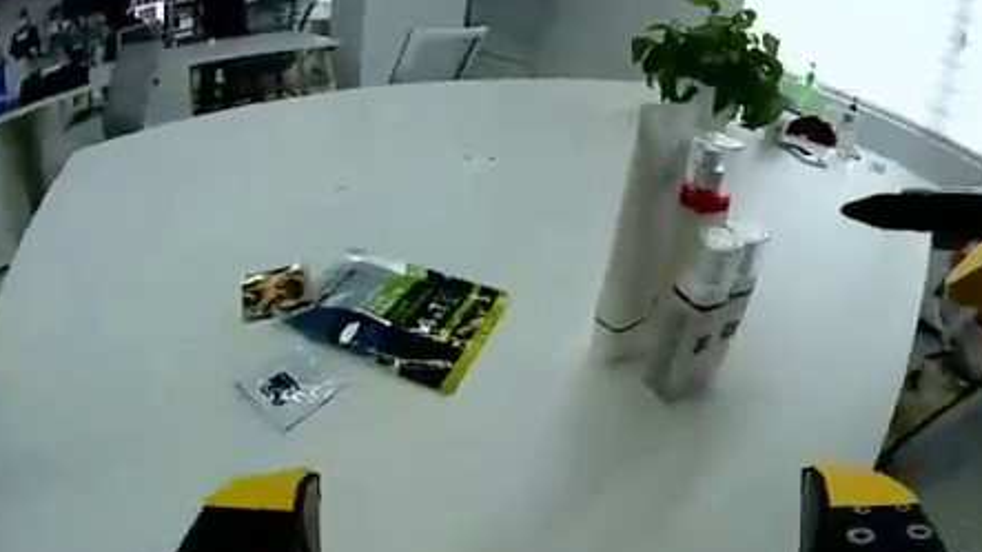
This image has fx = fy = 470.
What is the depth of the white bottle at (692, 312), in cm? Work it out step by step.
True size ≈ 3.9 cm
Opposite edges: (661, 306), (720, 318)
Size in pixels = sqrt((720 - 661)^2 + (318 - 306)^2) = 60 px
Depth = focal length * true size / size in pixels = 470 * 3.9 / 60 = 30.6 cm
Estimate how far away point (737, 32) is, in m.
1.007
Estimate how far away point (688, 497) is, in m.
0.248
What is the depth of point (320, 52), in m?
2.056
